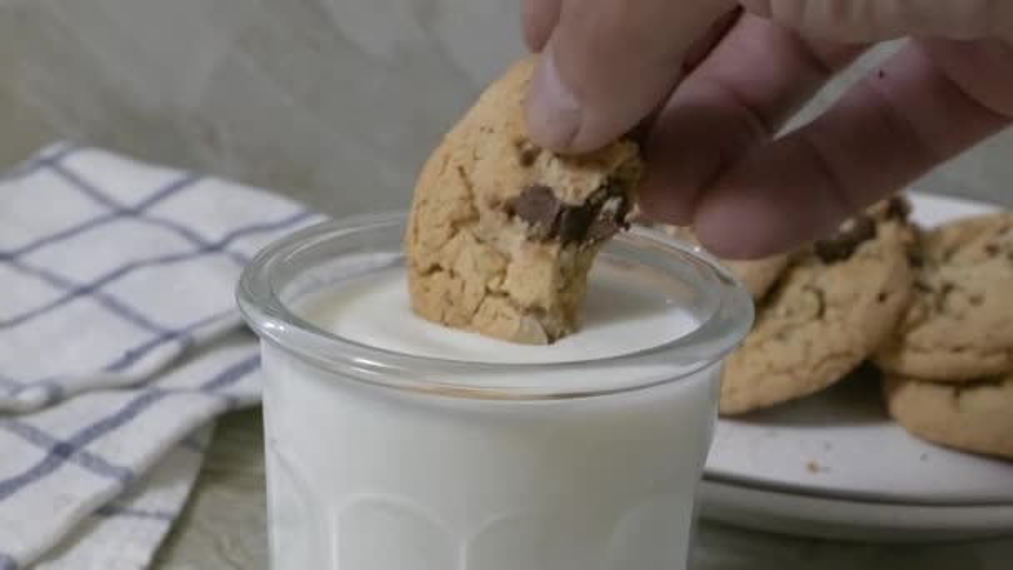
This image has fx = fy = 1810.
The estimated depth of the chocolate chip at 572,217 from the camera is 30.5 cm.
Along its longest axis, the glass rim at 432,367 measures 8.1 cm.
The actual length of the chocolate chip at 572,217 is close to 2.0 cm.
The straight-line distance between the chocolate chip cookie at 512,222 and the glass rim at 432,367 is 4.3 cm.
